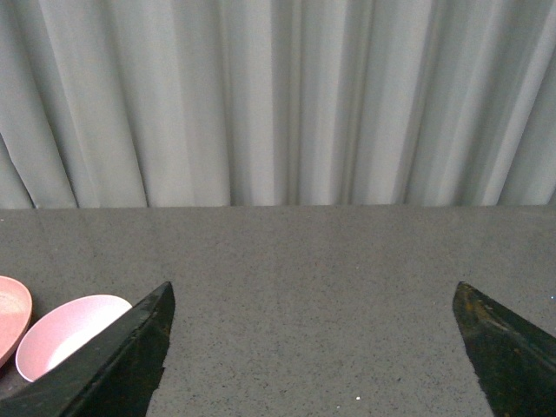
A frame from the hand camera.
Q: Shift needed to aim at the plate located at [78, 321], excluding any forward motion (metres)?
A: Left 0.257 metres, then down 0.261 metres
Q: How much reach is still needed along the approach axis to get level with the plate located at [78, 321] (metres)?
A: Approx. 0.225 metres
